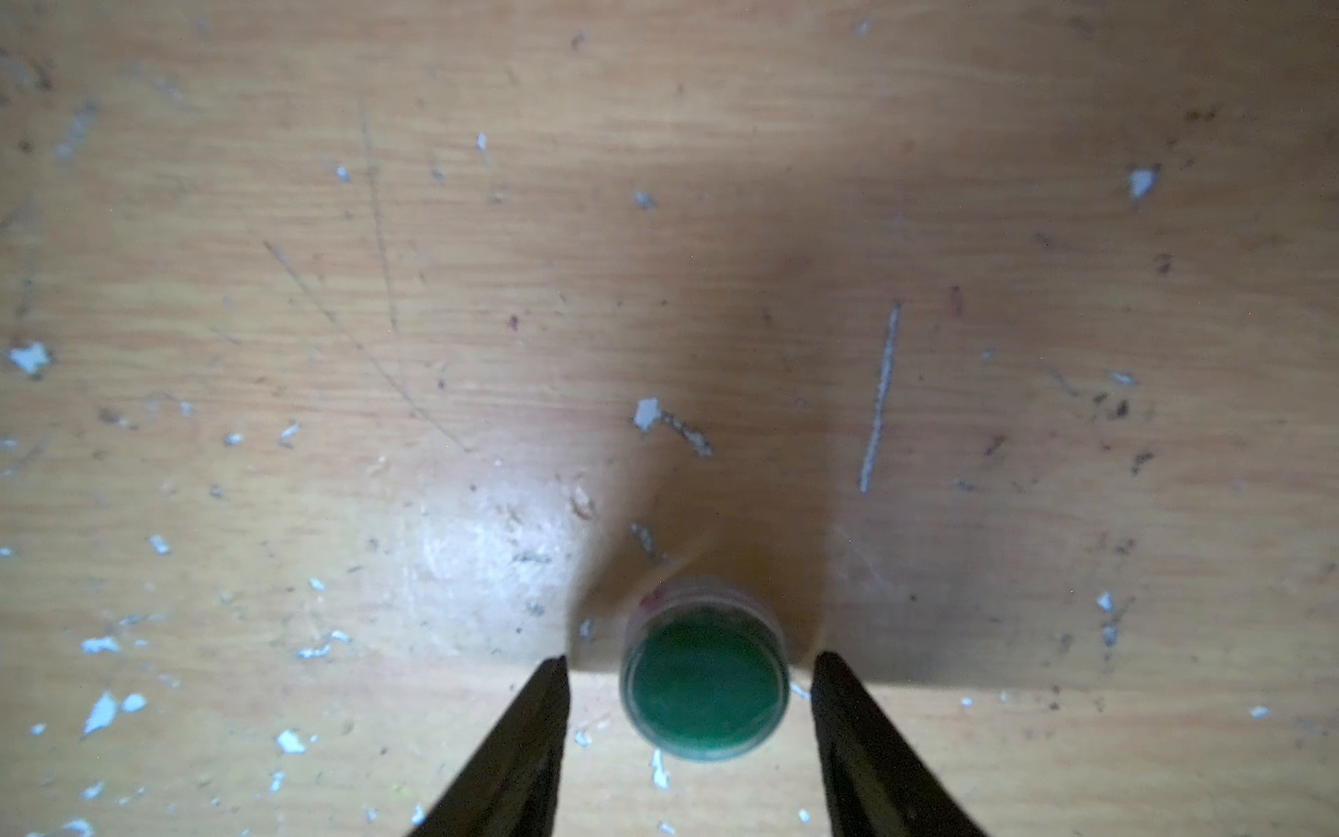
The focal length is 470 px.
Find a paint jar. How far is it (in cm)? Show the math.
Location: (704, 675)
Edges: (621, 669), (787, 669)
Size in the image = 787 - 621 = 166 px
True size ≈ 3.0 cm
Depth = focal length · true size / size in the image = 470 · 3.0 / 166 = 8.5 cm
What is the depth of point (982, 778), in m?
0.104
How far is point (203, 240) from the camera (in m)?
0.081
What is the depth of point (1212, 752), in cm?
10.1
